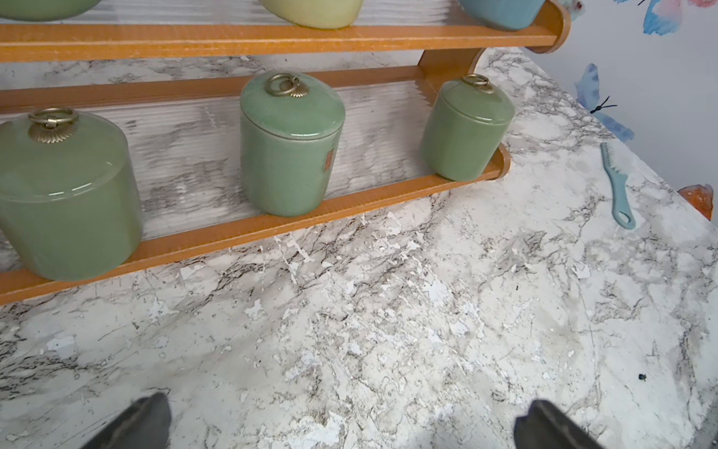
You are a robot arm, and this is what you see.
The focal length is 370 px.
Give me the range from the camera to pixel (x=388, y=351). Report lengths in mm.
~309 millimeters
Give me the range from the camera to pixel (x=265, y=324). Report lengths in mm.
~288 millimeters
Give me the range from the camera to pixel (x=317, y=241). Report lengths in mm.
~341 millimeters
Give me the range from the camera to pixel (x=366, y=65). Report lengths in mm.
~514 millimeters
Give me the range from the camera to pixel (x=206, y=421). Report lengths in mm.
~244 millimeters
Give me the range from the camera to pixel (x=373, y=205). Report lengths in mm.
~356 millimeters
